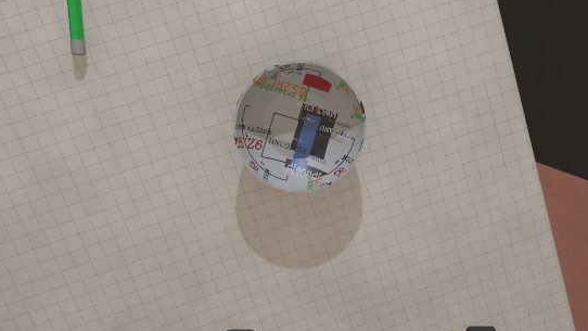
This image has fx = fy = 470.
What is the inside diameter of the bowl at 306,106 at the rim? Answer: 8.8 centimetres
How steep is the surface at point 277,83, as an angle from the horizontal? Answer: 43 deg
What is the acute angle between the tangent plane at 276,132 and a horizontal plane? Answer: 0 deg
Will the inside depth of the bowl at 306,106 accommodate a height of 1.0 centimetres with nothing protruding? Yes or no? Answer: yes
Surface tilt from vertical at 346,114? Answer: 46 deg
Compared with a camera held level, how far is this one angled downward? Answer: 78 deg
